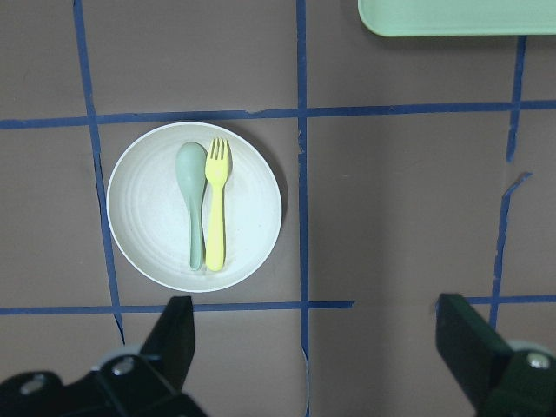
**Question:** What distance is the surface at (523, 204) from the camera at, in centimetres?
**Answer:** Roughly 48.2 cm

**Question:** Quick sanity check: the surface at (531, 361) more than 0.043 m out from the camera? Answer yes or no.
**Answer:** Yes

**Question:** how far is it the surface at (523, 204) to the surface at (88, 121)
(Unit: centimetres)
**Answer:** Roughly 51.7 cm

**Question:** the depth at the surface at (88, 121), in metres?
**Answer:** Roughly 0.463 m

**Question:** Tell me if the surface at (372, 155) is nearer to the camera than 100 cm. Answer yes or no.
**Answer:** Yes

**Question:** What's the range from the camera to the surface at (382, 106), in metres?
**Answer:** Roughly 0.457 m

